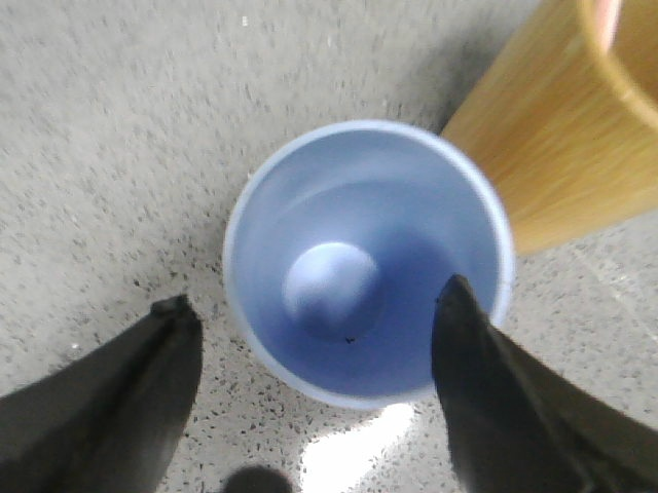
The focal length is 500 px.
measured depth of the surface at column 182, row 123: 0.254 m
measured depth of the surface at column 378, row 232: 0.216 m
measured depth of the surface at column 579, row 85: 0.131 m
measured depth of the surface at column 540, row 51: 0.144 m
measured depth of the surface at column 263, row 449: 0.222 m
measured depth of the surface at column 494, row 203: 0.140 m
